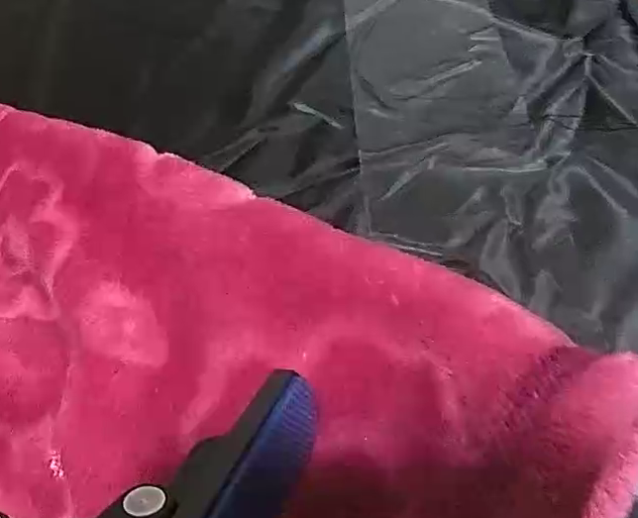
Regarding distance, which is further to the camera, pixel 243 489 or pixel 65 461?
pixel 65 461

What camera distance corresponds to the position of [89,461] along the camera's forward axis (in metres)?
0.147

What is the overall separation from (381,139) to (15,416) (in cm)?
14.1

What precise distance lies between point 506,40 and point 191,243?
0.366 feet

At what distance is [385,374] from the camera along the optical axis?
129 millimetres

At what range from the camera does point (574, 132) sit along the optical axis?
15.2 cm

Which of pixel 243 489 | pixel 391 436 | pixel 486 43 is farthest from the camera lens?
pixel 486 43

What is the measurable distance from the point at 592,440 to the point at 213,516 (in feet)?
0.215

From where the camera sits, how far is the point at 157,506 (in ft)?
0.266

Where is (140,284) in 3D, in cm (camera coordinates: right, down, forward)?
(-5.1, 0.8, 16.8)

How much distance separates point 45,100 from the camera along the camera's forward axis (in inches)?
10.59

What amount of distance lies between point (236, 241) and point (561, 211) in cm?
8.2

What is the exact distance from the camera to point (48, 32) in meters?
0.306

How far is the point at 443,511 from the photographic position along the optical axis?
11.4cm

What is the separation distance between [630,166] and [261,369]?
10.5 cm

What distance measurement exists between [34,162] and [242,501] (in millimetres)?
175

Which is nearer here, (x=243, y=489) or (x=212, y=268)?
(x=243, y=489)

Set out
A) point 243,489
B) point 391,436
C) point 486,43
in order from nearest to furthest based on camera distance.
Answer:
1. point 243,489
2. point 391,436
3. point 486,43

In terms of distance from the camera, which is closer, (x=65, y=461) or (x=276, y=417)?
(x=276, y=417)

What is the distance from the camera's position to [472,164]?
0.159 metres

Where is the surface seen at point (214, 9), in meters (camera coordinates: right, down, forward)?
(-0.049, -0.102, 0.243)

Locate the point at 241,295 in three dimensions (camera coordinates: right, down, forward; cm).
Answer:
(-1.9, 0.9, 15.1)

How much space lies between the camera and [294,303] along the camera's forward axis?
0.143m
